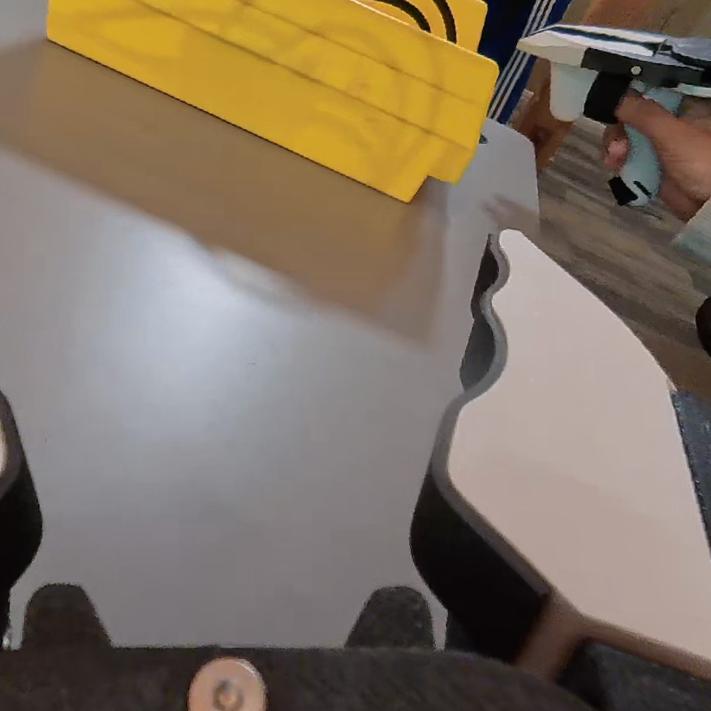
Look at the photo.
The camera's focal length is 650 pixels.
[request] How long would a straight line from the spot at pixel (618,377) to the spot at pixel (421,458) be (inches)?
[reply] 6.8 in
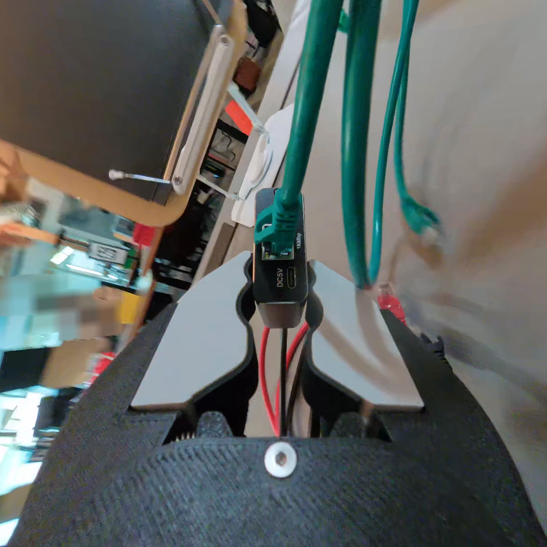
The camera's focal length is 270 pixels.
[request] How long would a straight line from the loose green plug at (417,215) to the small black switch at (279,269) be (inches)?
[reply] 5.6 in
